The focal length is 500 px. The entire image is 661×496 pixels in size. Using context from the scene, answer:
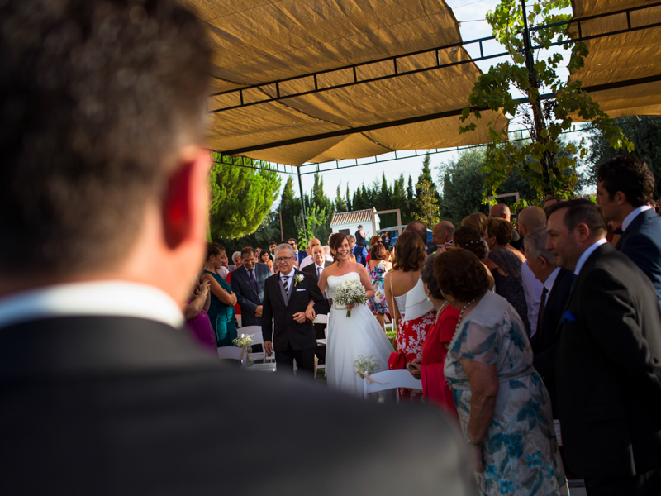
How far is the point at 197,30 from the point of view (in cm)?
59

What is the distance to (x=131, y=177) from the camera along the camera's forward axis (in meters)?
0.53

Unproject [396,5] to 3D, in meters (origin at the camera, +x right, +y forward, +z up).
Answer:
(0.88, 6.67, 3.25)

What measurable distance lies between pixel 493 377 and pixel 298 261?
643 inches

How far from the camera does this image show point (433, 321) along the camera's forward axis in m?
4.96

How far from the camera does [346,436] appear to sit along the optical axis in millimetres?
507

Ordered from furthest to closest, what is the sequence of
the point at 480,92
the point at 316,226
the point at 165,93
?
1. the point at 316,226
2. the point at 480,92
3. the point at 165,93

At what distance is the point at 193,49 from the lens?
1.89 ft

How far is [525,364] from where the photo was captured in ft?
9.39

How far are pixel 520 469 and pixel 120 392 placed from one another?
2863mm

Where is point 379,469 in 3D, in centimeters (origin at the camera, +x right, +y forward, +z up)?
(5, 50, -22)

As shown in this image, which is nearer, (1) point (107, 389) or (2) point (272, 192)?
(1) point (107, 389)

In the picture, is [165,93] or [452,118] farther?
[452,118]

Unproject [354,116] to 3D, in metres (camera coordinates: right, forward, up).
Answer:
(0.55, 11.56, 3.06)

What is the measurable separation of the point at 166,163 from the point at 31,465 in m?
0.32

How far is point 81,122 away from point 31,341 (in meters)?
0.22

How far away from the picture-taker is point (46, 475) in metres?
0.44

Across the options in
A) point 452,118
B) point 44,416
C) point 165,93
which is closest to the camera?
point 44,416

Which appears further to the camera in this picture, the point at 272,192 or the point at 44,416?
the point at 272,192

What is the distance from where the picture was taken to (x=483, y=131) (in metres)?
13.8

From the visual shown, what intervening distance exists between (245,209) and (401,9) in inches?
1212

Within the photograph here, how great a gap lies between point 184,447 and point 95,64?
0.39m

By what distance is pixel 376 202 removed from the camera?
56778mm
